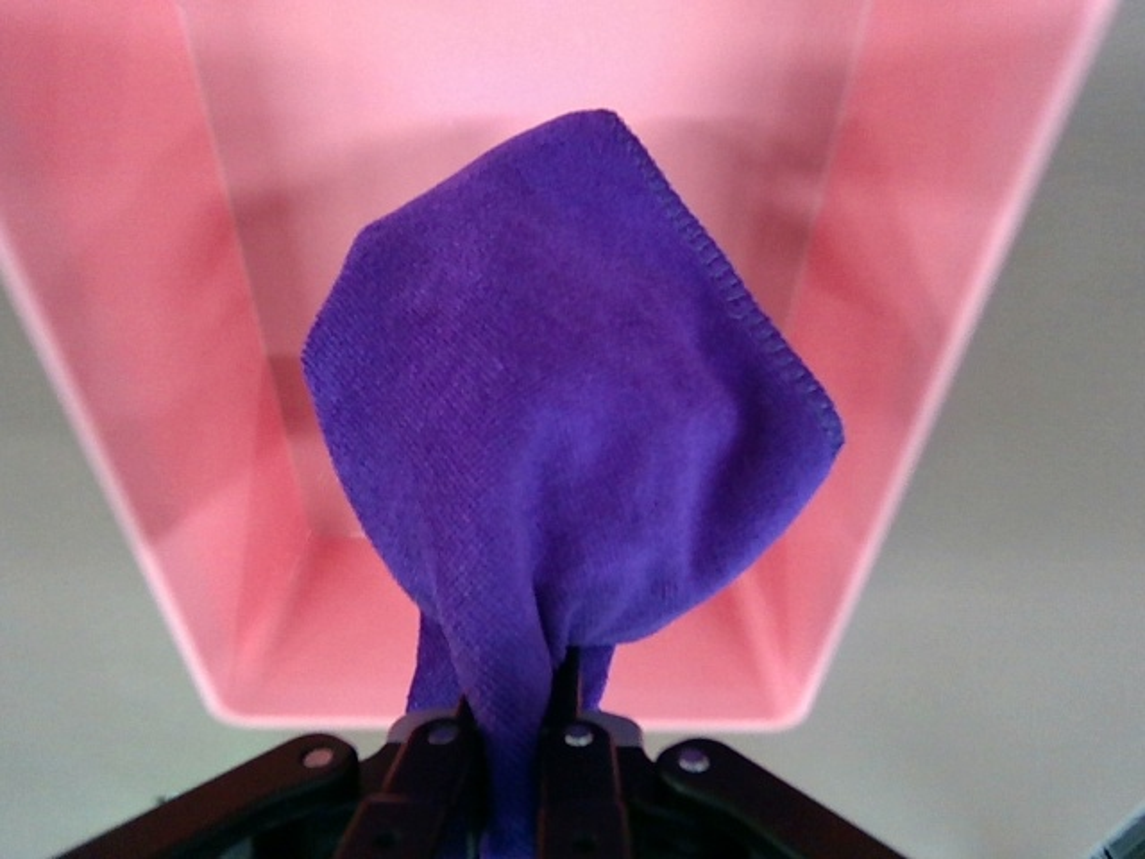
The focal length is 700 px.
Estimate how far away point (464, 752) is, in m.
0.115
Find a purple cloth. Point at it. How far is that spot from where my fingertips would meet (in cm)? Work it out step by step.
Where the fingertips would meet: pixel (531, 684), depth ~ 16.4 cm
Purple cloth: pixel (575, 428), depth ~ 13.7 cm
Ahead = object depth - fingertip depth = 13.7 - 16.4 = -2.7 cm
Right of the fingertips ~ 1.0 cm
Down from the fingertips ~ -6.0 cm
Straight-line distance = sqrt(ahead**2 + right**2 + down**2) = sqrt((-2.7)**2 + 1.0**2 + (-6.0)**2) = 6.7 cm
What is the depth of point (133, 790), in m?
0.499
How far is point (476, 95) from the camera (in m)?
0.232
